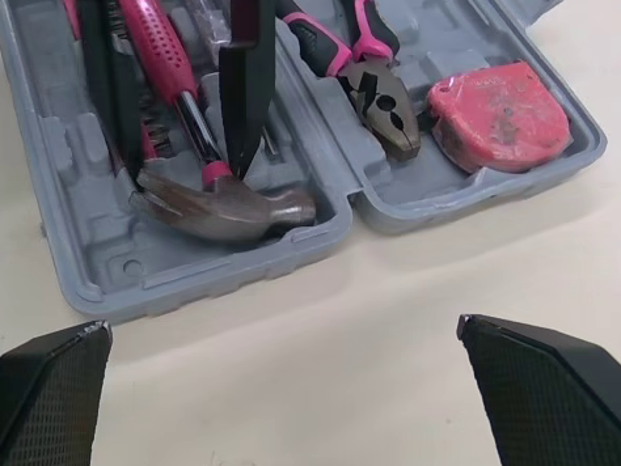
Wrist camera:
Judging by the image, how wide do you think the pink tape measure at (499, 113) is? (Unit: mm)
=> About 59 mm.
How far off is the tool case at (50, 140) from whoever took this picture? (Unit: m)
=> About 0.227 m.
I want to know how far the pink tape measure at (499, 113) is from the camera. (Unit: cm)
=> About 23.5 cm.
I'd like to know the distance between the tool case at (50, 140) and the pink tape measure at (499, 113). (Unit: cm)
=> About 20.3 cm.
